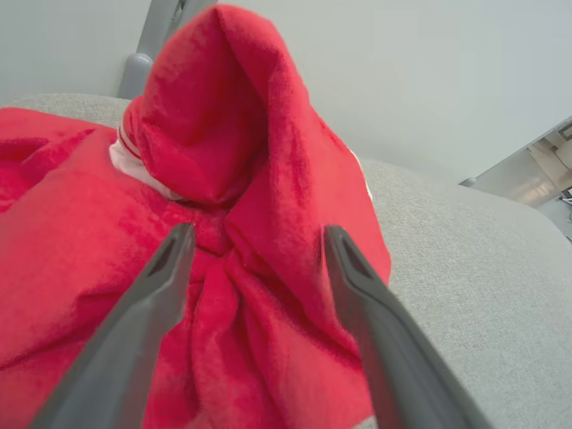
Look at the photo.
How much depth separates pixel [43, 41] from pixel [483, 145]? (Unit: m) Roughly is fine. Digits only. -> 0.52
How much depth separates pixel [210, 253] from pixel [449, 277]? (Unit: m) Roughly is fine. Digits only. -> 0.20
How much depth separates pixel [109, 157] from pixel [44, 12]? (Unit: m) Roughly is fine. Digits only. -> 0.24
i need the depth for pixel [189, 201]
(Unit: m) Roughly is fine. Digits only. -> 0.13
